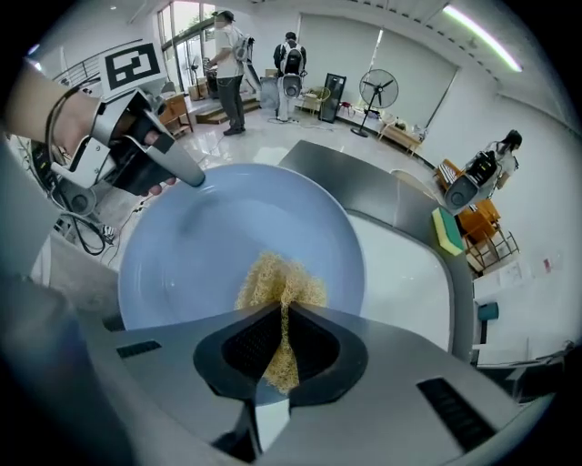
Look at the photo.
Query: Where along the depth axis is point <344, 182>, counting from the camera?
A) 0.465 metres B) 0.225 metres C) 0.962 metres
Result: B)
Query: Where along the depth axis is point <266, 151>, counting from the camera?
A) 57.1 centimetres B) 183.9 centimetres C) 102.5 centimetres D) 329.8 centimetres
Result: C)
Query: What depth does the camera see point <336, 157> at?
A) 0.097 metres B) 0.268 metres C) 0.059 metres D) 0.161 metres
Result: B)
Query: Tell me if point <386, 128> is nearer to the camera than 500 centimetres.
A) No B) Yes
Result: B)
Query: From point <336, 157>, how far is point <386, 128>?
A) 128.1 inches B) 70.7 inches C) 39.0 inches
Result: A)
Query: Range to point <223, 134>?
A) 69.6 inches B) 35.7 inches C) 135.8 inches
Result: A)
